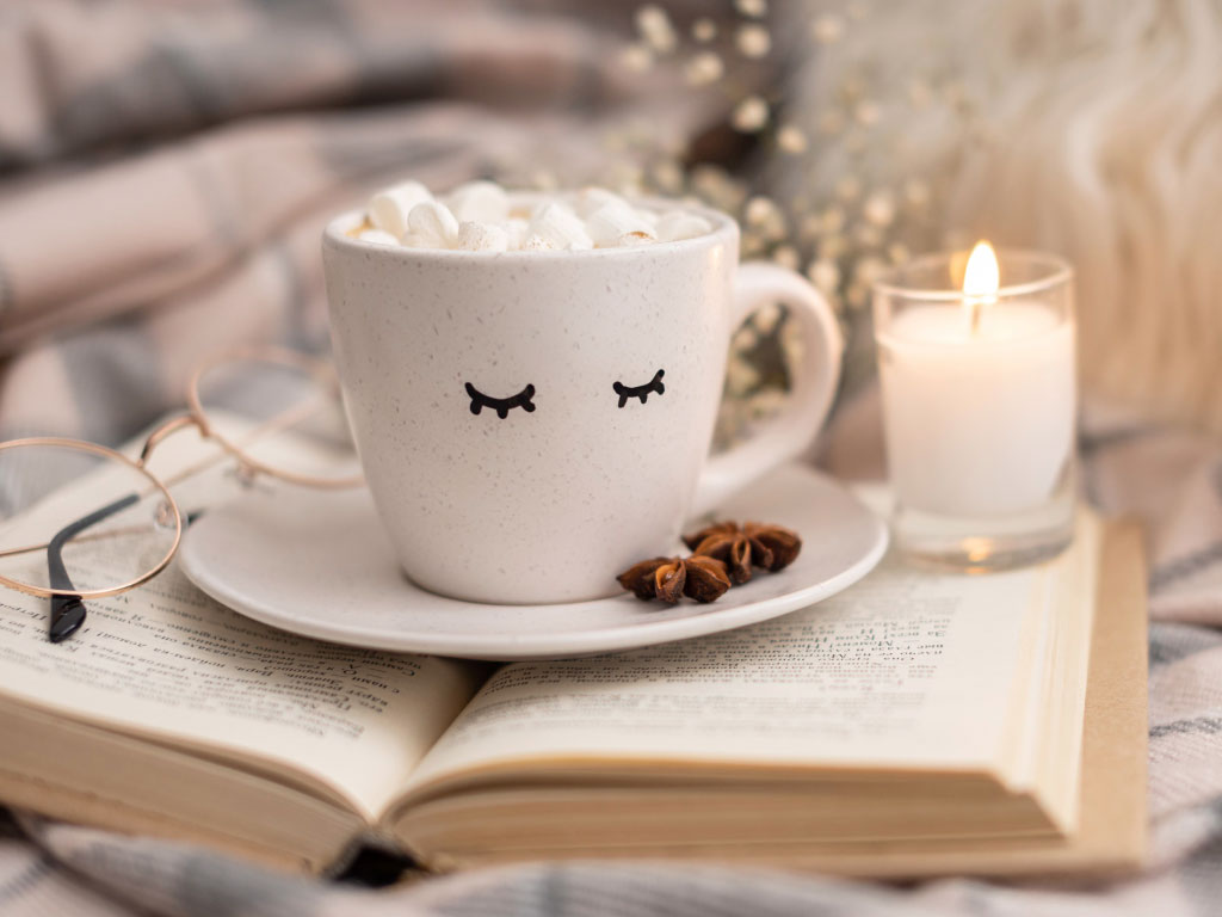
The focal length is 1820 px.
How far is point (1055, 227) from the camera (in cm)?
52.6
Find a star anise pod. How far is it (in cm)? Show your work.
Position in the image: (746, 547)
Opposite edges: (683, 540), (801, 549)
Size in pixels = √((801 - 683)² + (549 - 540)²) = 118 px
Physical size ≈ 2.7 cm
Depth = focal length · physical size / size in pixels = 1820 · 2.7 / 118 = 41.6 cm
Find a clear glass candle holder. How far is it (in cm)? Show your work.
Position in the image: (979, 408)
Opposite edges: (974, 257), (986, 570)
Size in pixels = √((986 - 974)² + (570 - 257)²) = 313 px
Physical size ≈ 7.7 cm
Depth = focal length · physical size / size in pixels = 1820 · 7.7 / 313 = 44.8 cm
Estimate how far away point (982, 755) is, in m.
0.337
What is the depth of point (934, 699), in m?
0.362
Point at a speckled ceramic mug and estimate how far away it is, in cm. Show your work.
Position in the image: (554, 400)
Opposite edges: (352, 425), (840, 363)
Size in pixels = √((840 - 352)² + (425 - 363)²) = 492 px
Physical size ≈ 10.7 cm
Depth = focal length · physical size / size in pixels = 1820 · 10.7 / 492 = 39.6 cm
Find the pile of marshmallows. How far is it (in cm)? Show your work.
Position in the image: (517, 225)
Opposite edges: (368, 215), (710, 225)
Size in pixels = √((710 - 368)² + (225 - 215)²) = 342 px
Physical size ≈ 7.6 cm
Depth = focal length · physical size / size in pixels = 1820 · 7.6 / 342 = 40.4 cm
